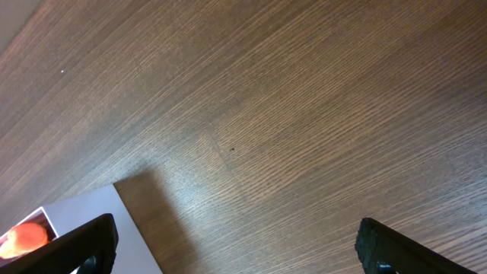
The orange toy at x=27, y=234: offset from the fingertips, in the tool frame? left: 23.6 cm, down: 14.0 cm, forward: 12.6 cm
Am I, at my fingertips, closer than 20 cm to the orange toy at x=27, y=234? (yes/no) no
